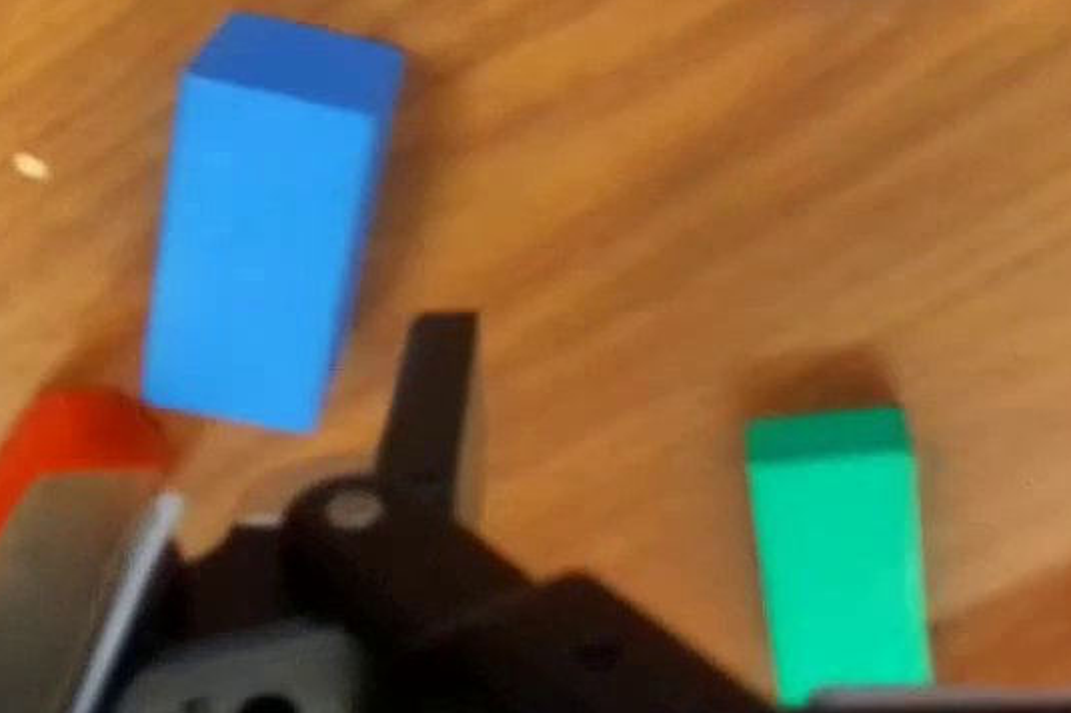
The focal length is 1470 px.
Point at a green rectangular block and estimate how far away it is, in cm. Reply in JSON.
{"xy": [839, 561], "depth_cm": 26.6}
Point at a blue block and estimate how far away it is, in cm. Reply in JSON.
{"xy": [261, 229], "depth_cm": 22.1}
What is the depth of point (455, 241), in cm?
25.8
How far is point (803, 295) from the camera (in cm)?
26.0
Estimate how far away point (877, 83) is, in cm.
24.1
